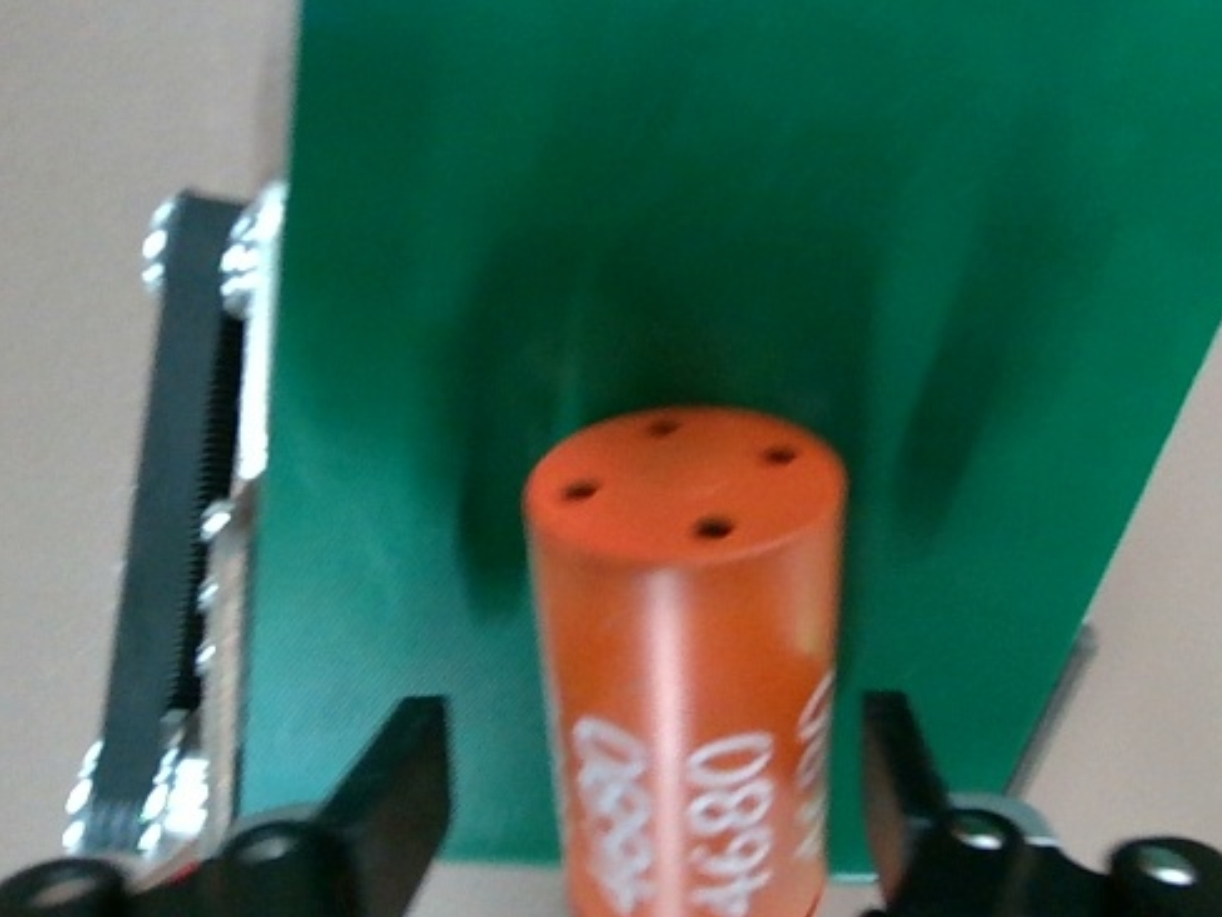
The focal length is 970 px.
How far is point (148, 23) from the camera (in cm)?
18.6
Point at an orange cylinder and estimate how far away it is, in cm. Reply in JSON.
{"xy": [687, 527], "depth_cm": 12.3}
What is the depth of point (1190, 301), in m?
0.15
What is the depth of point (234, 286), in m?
0.17
